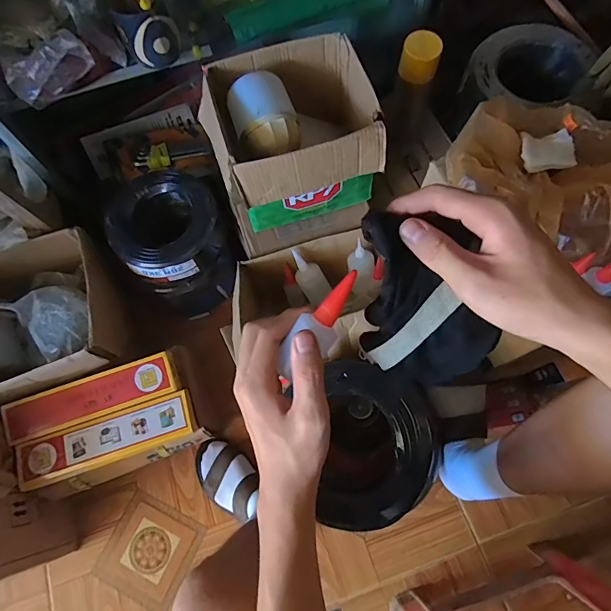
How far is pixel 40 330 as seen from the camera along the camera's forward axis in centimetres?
77.7

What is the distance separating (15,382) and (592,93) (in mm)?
1057

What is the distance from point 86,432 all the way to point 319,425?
0.605 metres

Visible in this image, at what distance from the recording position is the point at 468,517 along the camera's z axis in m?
0.817

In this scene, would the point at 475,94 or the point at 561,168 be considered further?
the point at 475,94

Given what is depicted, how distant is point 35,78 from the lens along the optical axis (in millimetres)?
616

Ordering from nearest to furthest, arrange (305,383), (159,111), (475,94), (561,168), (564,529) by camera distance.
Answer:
(305,383), (561,168), (475,94), (564,529), (159,111)

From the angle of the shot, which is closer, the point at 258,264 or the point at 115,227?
the point at 258,264

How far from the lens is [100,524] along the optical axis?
0.838 m

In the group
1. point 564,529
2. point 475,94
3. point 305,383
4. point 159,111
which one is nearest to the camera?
point 305,383

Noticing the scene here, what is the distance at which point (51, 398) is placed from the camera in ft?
2.465

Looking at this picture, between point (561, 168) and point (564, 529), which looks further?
point (564, 529)

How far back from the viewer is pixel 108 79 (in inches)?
28.56

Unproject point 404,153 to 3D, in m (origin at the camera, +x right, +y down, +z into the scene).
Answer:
(0.200, -0.307, 0.853)

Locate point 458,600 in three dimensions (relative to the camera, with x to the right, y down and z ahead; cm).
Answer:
(24.7, 47.6, 68.0)

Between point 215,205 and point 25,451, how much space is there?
55.4cm

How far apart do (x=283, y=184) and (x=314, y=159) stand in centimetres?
5.8

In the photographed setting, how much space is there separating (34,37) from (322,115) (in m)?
0.467

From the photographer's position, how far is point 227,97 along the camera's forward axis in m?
0.660

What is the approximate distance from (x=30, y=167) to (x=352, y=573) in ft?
3.141

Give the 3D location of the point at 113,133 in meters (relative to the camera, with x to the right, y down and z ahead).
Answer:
(-0.453, -0.406, 0.995)

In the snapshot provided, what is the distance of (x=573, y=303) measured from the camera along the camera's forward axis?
0.237 metres

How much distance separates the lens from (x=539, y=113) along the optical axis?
539 mm
